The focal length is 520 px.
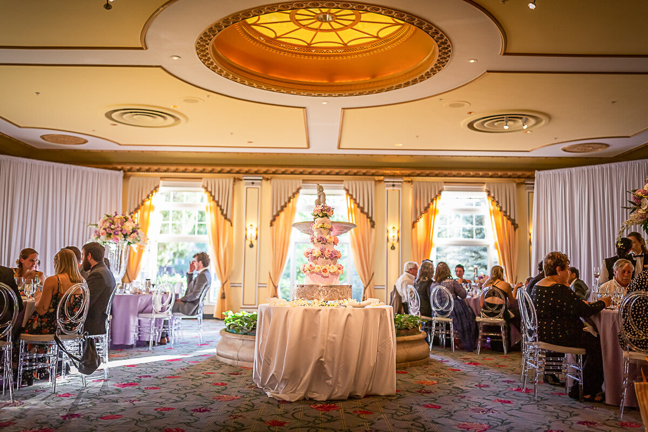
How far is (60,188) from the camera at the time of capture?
11.2m

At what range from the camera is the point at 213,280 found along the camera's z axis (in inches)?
487

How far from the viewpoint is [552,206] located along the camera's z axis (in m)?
11.5

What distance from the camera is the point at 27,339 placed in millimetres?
4789

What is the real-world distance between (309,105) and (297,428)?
535cm

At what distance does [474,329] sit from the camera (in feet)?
26.5

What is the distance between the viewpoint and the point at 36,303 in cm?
497

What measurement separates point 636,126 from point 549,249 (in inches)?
140

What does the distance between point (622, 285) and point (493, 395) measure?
1.67 m

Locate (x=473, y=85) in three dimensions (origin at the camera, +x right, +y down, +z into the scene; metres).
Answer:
(2.02, -1.77, 7.00)

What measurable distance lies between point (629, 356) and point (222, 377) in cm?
392

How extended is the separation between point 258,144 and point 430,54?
5.16 meters

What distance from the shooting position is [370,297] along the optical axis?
1206 cm

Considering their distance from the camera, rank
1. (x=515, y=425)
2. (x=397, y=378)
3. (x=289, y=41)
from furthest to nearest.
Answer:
(x=289, y=41)
(x=397, y=378)
(x=515, y=425)

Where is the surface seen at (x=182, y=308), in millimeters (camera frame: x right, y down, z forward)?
(-2251, 1471, 8227)

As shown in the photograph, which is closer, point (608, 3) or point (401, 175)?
point (608, 3)

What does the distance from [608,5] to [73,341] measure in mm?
6034

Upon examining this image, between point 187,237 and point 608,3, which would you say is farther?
point 187,237

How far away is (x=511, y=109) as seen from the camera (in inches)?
317

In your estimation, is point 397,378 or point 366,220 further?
point 366,220

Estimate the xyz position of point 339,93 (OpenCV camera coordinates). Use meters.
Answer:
(0.22, -1.77, 7.46)

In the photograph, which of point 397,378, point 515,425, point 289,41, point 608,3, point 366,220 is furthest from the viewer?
point 366,220

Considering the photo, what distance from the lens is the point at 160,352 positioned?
24.2 ft
